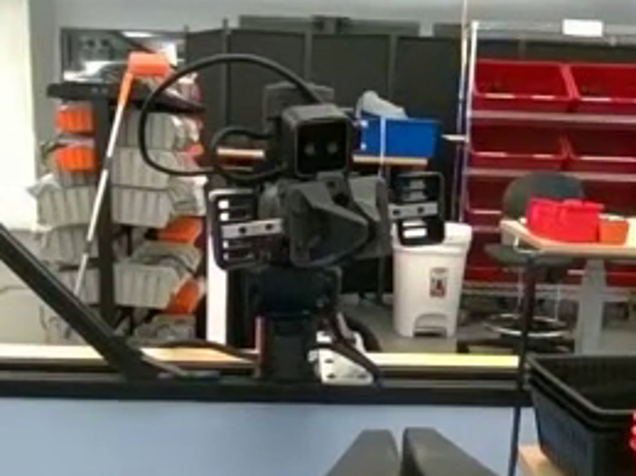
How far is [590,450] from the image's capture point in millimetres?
446

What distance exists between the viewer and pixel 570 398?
1.570 ft

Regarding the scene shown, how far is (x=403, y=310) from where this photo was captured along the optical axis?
3784 mm

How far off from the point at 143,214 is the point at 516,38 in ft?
8.883

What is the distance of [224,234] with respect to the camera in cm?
58.9

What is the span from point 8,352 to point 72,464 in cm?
30.6

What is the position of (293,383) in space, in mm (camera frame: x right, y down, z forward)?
(-23, 139, 746)

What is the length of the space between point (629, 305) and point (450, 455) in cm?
419.0

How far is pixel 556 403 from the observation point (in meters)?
0.494

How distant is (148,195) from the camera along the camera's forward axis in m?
2.784

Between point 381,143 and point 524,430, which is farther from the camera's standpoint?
point 381,143

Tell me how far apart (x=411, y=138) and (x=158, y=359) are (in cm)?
373.5

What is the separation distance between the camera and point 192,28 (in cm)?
500.1

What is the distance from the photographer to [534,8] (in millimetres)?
4904

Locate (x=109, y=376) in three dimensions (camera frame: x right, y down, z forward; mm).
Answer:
(-202, 135, 760)

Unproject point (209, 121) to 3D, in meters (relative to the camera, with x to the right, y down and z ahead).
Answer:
(-0.629, -0.665, 4.729)

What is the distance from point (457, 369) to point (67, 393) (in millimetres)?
388

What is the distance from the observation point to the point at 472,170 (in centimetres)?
439.0

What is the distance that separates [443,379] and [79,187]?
84.10 inches
